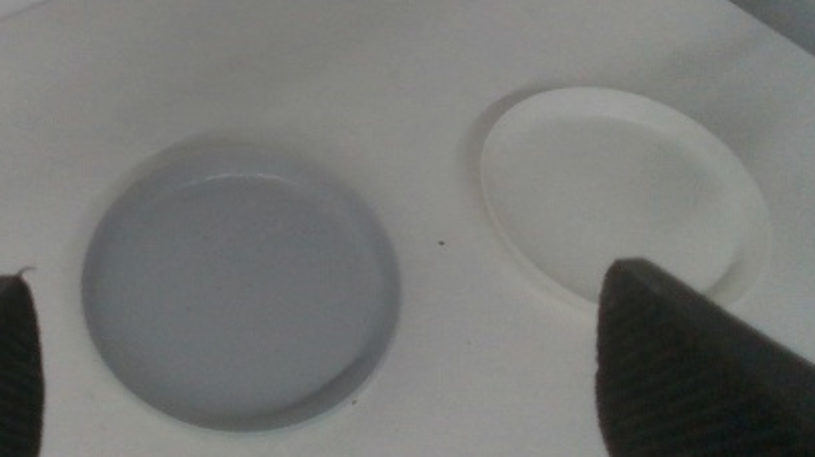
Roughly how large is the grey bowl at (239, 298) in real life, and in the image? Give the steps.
True size ≈ 18.2 cm
Opposite edges: (136, 394), (343, 187)
Size in pixels = √((343 − 136)² + (394 − 187)²) = 293 px
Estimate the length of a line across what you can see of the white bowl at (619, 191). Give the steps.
True size ≈ 18.5 cm
Opposite edges: (481, 190), (762, 198)
Size in pixels = √((762 − 481)² + (198 − 190)²) = 281 px
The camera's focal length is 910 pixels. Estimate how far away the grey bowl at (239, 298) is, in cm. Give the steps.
Distance from the camera = focal length × true size ÷ size in pixels = 910 × 18.2 ÷ 293 = 56.5 cm
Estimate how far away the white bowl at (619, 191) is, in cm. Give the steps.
Distance from the camera = focal length × true size ÷ size in pixels = 910 × 18.5 ÷ 281 = 59.9 cm
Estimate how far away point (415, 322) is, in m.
0.546
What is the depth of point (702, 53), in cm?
71.7
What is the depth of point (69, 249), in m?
0.569
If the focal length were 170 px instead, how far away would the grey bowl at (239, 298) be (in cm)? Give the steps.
Distance from the camera = focal length × true size ÷ size in pixels = 170 × 18.2 ÷ 293 = 10.6 cm
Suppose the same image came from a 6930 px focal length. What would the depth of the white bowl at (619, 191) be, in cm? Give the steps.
Distance from the camera = focal length × true size ÷ size in pixels = 6930 × 18.5 ÷ 281 = 456.2 cm
